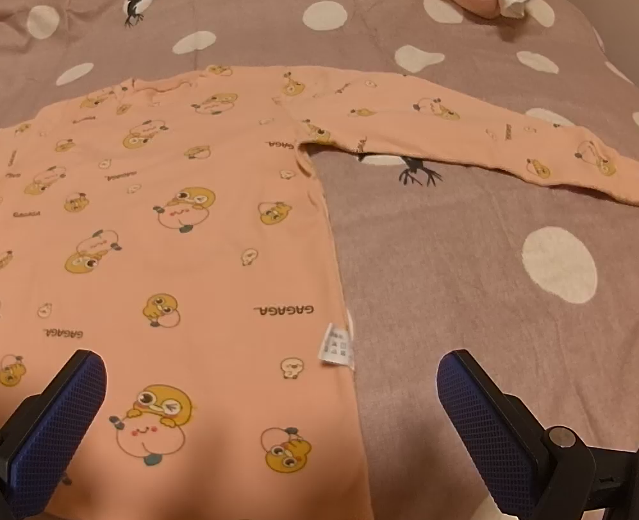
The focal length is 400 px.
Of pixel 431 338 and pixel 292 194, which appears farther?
pixel 292 194

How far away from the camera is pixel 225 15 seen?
1.663 feet

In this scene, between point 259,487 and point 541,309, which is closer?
point 259,487

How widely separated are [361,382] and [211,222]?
15.3 centimetres

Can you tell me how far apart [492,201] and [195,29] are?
1.613ft

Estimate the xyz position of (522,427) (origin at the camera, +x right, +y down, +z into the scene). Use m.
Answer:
(0.045, 0.037, 0.074)

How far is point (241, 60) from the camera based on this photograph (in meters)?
0.45

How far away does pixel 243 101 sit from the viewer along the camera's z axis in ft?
1.21

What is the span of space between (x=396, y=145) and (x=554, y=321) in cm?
19.0

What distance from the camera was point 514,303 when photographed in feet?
0.76

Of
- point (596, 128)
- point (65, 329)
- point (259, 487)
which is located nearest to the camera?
point (259, 487)

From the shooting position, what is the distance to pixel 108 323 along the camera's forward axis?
0.730ft

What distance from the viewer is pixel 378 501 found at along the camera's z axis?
0.17 metres

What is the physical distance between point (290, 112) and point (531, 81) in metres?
0.31

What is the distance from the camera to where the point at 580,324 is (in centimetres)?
21.8

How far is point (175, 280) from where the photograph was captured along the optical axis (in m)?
0.24

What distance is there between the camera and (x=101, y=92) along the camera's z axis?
1.361 ft

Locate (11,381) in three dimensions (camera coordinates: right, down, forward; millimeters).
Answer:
(-195, 83, 190)

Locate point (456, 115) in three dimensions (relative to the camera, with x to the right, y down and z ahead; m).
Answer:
(0.136, -0.138, 0.354)

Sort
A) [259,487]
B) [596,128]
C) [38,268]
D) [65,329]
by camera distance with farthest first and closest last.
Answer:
[596,128]
[38,268]
[65,329]
[259,487]

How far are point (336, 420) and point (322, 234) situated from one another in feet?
0.40

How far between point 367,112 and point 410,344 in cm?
22.8

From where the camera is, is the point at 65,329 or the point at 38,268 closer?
the point at 65,329
